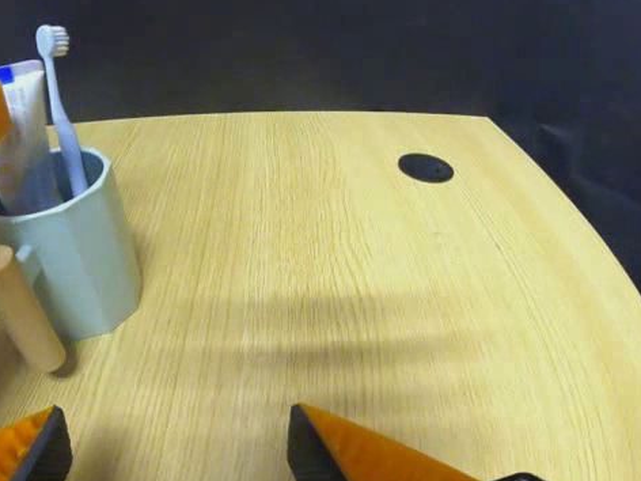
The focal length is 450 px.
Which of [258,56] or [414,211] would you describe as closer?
[414,211]

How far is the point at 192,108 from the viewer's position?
1.516ft

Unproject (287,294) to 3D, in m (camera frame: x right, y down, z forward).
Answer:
(-0.020, 0.037, 0.267)

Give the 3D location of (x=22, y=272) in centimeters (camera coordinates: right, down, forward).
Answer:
(-12.2, 1.6, 15.0)

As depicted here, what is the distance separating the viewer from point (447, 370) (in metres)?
0.23

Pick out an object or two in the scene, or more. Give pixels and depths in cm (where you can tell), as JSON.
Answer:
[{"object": "wooden handle", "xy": [16, 307], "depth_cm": 15.1}, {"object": "pale blue-green cup", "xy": [69, 245], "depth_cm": 18.5}, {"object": "wooden desktop", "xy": [385, 303], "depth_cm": 26.6}, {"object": "white toothbrush", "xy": [69, 151], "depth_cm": 20.0}, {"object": "white toothpaste tube", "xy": [14, 139]}]

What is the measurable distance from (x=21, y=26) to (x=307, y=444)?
19.79 inches

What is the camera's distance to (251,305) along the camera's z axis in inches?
10.14

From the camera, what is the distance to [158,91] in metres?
0.44

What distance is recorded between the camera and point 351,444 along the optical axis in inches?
4.82

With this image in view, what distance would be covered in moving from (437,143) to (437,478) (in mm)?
396

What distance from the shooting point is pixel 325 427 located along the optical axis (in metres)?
0.13

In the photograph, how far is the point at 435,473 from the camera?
106 mm

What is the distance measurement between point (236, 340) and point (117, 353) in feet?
0.22

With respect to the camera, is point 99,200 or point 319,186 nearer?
point 99,200

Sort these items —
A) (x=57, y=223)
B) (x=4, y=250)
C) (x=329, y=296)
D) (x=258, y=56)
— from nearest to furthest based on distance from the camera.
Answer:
1. (x=4, y=250)
2. (x=57, y=223)
3. (x=329, y=296)
4. (x=258, y=56)

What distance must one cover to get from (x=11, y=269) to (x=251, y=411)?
0.14 metres

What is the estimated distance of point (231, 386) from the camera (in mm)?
209
